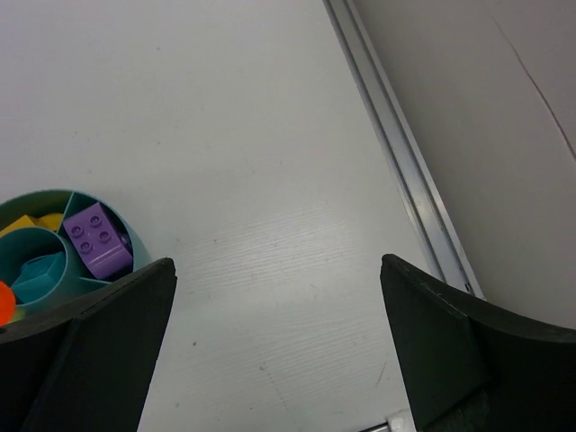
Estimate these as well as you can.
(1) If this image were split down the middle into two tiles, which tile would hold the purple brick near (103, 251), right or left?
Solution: left
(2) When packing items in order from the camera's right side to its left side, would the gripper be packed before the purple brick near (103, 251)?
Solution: yes
